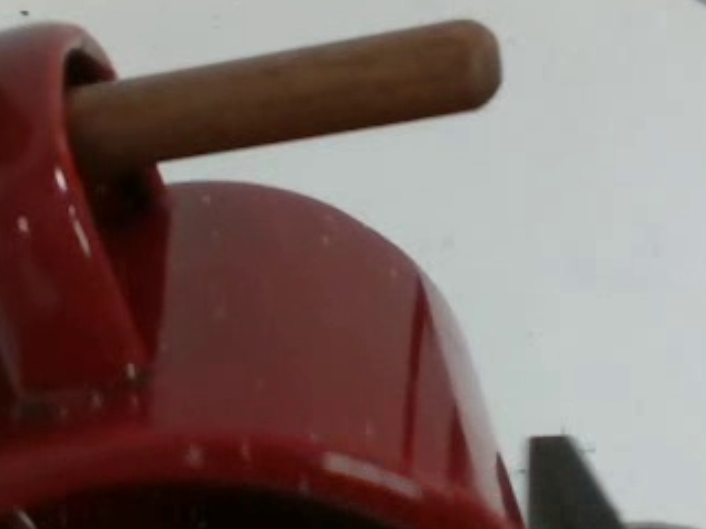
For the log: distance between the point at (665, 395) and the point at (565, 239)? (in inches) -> approximately 2.8 in
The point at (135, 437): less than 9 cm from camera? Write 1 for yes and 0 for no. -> 0
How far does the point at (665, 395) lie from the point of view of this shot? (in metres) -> approximately 0.497 m
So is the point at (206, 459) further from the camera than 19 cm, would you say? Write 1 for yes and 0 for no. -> 0
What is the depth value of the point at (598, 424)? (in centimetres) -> approximately 48.2 cm
